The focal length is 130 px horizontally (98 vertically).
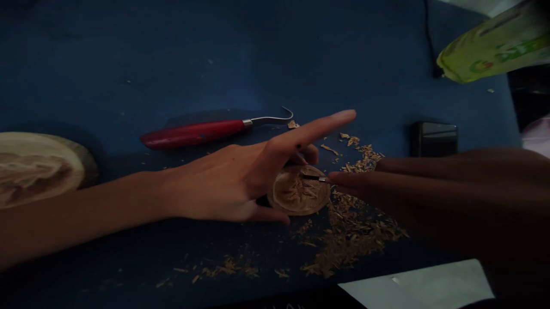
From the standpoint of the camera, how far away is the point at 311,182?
0.158m

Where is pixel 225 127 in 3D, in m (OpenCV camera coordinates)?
(-0.047, -0.038, 0.134)

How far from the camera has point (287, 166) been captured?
15.4cm

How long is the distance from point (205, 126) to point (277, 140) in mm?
88

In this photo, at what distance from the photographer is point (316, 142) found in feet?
0.586

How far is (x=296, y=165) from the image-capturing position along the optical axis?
0.154 meters

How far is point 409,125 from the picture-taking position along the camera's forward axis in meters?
0.213

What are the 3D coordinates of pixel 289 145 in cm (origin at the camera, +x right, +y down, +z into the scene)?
(0.9, -0.7, 7.1)

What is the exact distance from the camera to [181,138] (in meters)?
0.124

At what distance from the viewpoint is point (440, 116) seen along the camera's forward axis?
22.5 cm

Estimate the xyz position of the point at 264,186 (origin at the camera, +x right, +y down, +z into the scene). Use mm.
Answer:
(-5, 27, 90)

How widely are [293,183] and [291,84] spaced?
0.561ft

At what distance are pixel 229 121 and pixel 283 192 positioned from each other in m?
0.123

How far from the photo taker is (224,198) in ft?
0.319

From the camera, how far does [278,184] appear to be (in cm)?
15.8
